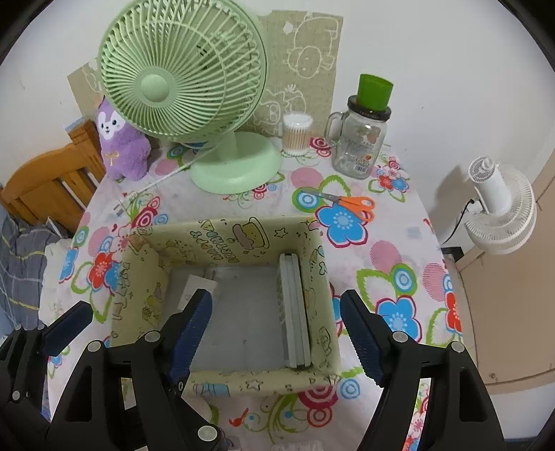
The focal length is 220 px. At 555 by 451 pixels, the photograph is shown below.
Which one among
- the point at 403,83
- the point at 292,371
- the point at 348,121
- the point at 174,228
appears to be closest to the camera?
the point at 292,371

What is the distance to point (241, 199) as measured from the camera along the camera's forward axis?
34.4 centimetres

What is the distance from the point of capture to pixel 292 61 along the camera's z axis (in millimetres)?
318

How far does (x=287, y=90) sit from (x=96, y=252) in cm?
47.0

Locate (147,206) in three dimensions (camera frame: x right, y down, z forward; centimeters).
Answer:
(-23.3, -3.7, 34.1)

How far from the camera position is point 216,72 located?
0.508ft

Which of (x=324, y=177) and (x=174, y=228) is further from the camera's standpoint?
(x=324, y=177)

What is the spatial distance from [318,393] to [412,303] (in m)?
0.173

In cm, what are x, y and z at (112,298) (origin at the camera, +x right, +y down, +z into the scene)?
(-24.9, 10.6, 24.3)

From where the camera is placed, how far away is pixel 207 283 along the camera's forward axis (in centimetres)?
23.1

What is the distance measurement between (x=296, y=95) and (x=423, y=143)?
0.360m

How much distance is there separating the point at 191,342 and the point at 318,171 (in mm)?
356

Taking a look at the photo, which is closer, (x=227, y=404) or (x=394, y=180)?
(x=227, y=404)

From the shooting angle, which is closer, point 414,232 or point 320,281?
point 320,281

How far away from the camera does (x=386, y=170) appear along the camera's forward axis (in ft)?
1.299

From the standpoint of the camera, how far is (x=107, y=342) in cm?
20.4

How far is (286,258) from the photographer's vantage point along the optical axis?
0.232 m

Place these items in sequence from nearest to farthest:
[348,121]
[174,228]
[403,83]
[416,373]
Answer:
[416,373] < [174,228] < [348,121] < [403,83]

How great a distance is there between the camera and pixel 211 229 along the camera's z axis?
0.674ft

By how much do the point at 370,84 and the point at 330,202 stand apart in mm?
200

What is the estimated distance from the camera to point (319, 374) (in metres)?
0.136

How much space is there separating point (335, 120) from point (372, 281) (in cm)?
26.7

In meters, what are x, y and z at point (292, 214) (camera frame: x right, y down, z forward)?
(0.023, -0.017, 0.328)
